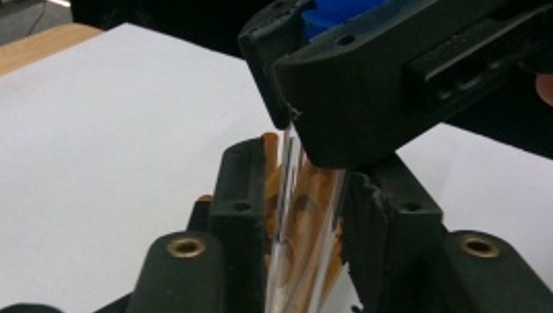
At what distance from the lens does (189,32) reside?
1245mm

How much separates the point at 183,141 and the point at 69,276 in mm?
144

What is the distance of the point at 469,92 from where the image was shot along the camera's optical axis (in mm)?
79

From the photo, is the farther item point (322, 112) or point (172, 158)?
point (172, 158)

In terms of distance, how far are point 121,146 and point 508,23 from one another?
31.6 centimetres

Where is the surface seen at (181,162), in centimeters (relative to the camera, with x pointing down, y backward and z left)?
(0.5, -33.9, 7.2)

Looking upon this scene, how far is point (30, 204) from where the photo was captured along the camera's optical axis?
0.952 feet

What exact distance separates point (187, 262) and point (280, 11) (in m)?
0.052

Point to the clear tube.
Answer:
(295, 276)

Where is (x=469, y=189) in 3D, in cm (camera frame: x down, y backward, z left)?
(2.5, -34.6, -14.7)

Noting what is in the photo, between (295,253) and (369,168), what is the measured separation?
23 millimetres

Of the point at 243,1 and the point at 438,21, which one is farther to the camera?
the point at 243,1

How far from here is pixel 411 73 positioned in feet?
0.249

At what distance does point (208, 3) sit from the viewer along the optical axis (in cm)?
115.0

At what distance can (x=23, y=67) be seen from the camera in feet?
1.423

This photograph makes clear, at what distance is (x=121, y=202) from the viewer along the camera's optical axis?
30.1 centimetres

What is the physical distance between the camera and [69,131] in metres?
0.357

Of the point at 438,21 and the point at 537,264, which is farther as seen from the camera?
the point at 537,264
